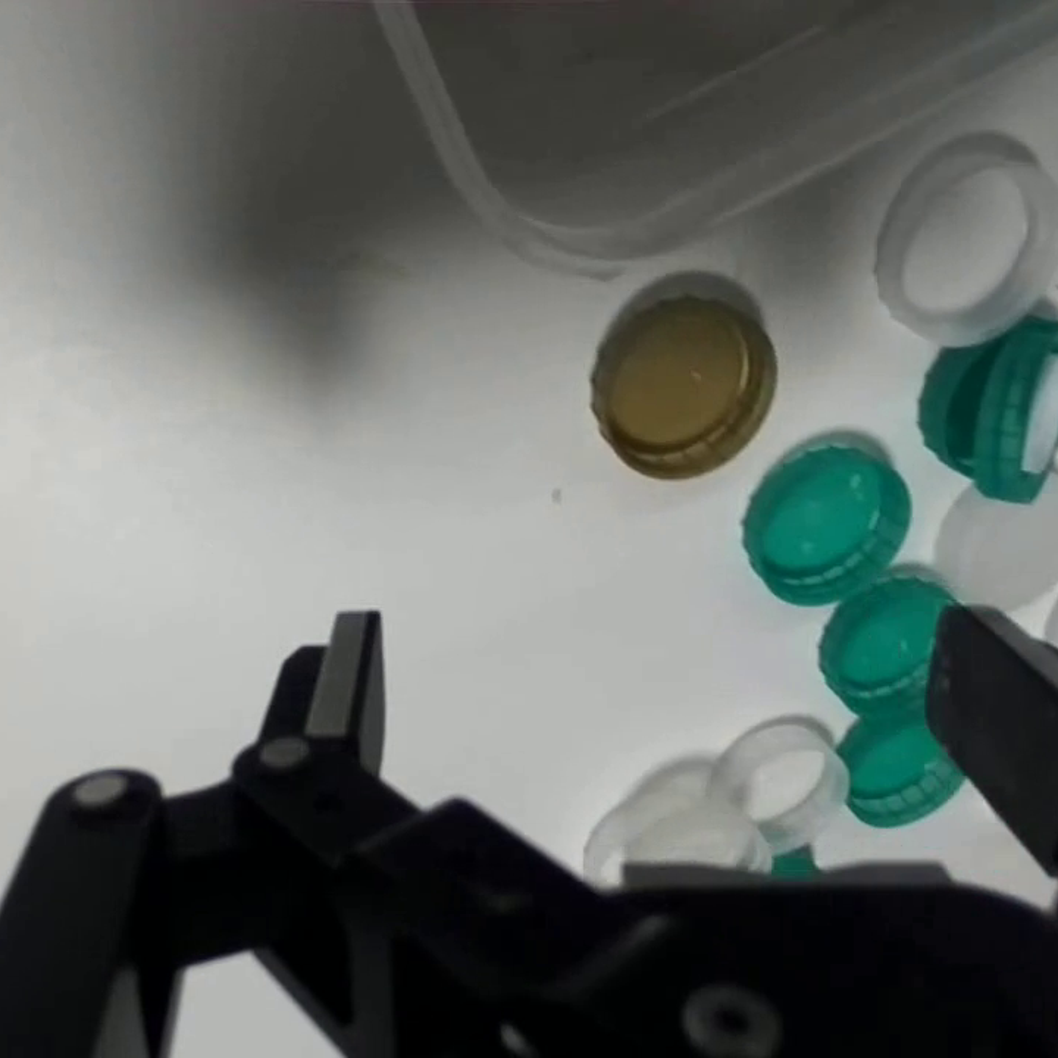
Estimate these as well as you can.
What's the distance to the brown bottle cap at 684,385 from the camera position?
223 mm.
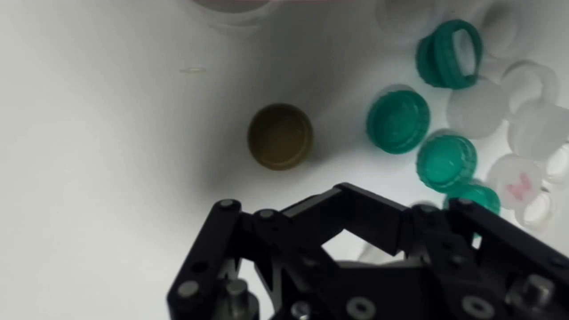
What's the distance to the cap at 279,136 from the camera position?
187 mm.
